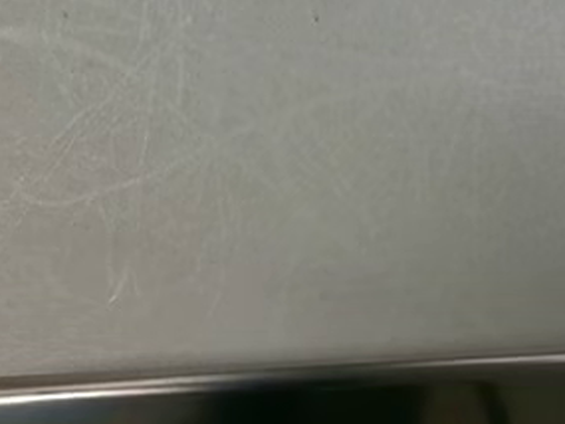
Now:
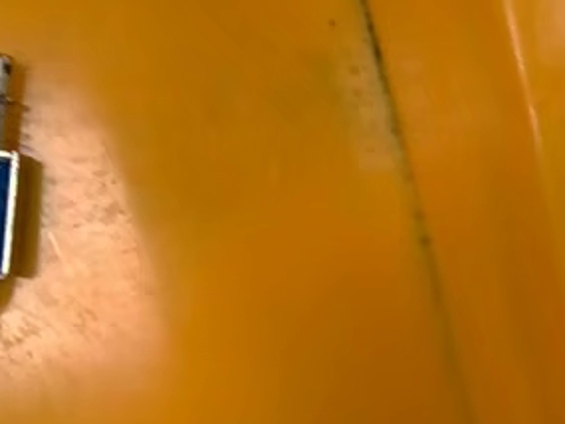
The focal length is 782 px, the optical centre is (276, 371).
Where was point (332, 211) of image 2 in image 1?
out of view
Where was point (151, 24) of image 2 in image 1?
out of view
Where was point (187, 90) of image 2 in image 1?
out of view
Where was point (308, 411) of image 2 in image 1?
out of view
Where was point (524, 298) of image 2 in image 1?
out of view
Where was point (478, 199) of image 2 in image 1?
out of view
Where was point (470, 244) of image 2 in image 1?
out of view
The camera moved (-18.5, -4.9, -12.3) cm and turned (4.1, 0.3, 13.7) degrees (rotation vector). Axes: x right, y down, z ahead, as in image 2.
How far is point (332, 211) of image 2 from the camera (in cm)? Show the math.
Match in image 1: out of view, so can't triangulate
Depth by eye ≈ 20.1 cm
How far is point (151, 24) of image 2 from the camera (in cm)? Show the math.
Match in image 1: out of view, so can't triangulate
Depth by eye ≈ 19.1 cm
